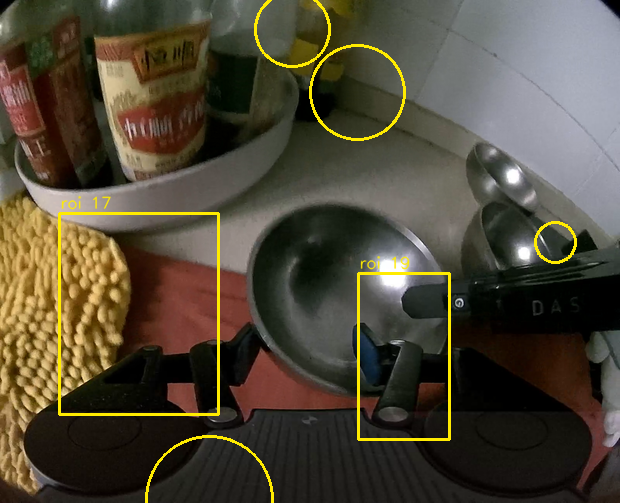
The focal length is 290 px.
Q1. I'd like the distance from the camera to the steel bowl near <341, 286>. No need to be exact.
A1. 18 centimeters

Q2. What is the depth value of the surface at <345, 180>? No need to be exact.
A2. 28 centimeters

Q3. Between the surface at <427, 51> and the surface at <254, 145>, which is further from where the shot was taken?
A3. the surface at <427, 51>

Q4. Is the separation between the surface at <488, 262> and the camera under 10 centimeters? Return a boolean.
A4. false

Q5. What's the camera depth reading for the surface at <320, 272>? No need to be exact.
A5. 17 centimeters

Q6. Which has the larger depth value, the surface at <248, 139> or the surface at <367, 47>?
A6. the surface at <367, 47>

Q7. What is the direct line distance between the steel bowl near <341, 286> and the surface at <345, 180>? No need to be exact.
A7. 14 centimeters

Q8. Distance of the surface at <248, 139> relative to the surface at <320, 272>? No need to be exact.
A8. 12 centimeters

